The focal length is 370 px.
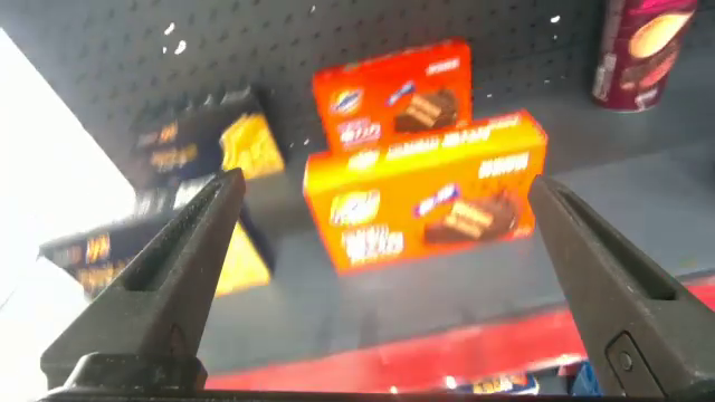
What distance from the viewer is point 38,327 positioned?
33.3 centimetres

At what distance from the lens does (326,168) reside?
0.275 meters

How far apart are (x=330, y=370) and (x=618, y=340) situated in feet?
0.729

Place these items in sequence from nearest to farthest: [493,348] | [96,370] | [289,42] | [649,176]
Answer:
[96,370], [493,348], [649,176], [289,42]

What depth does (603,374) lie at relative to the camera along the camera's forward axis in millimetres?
84

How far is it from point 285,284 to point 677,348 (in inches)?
11.18

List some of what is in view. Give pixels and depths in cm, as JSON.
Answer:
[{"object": "red strip", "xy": [448, 352], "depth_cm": 26.5}]

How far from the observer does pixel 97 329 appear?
0.218ft

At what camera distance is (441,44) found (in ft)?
1.410

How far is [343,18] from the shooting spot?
0.404m

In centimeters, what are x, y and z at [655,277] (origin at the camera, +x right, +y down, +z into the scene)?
(6.6, 1.7, 8.1)

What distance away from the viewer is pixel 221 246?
10.5cm

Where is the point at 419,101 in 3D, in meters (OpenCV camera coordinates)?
(0.071, -0.119, 0.430)

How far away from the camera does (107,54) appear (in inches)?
16.86

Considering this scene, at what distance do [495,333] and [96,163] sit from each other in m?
0.542

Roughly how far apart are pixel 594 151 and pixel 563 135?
0.040m

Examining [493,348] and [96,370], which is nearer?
[96,370]

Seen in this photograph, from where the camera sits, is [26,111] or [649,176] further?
[26,111]
